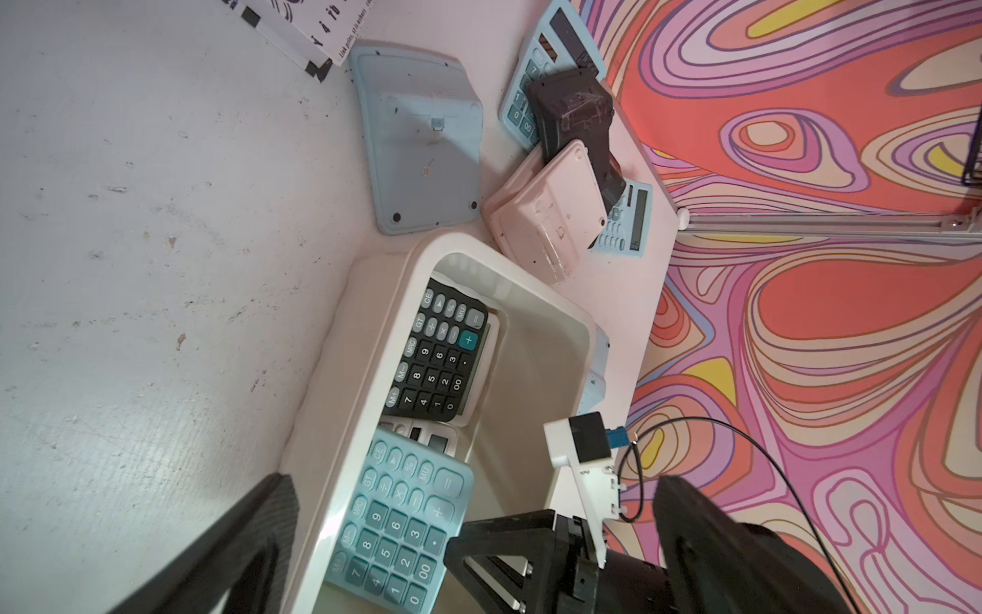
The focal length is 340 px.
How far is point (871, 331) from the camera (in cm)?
61.0
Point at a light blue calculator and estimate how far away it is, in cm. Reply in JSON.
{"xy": [622, 239], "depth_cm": 58.5}
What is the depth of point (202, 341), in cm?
24.1
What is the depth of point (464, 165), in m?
0.346
